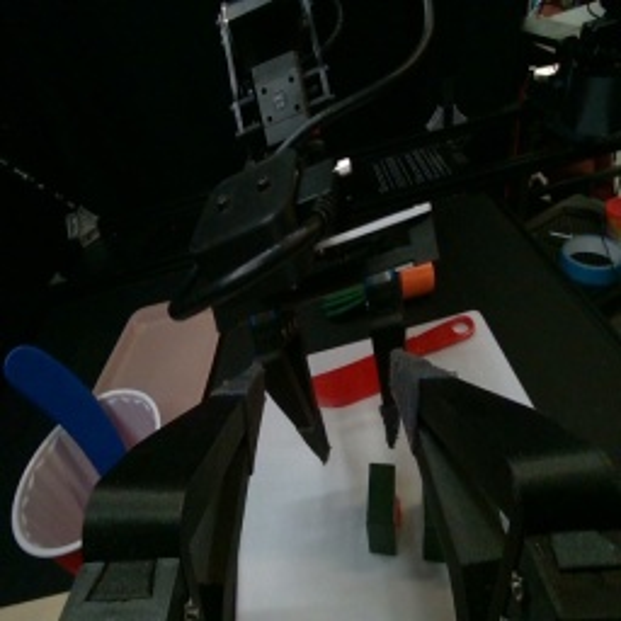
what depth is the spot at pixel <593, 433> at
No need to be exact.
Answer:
around 282 mm
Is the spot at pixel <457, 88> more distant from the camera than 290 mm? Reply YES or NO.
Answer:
YES
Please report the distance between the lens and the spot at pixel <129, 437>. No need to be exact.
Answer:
around 284 mm
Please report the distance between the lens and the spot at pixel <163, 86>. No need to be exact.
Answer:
around 595 mm
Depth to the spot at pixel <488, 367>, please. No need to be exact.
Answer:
around 338 mm
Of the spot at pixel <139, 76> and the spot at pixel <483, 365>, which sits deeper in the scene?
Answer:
the spot at pixel <139, 76>
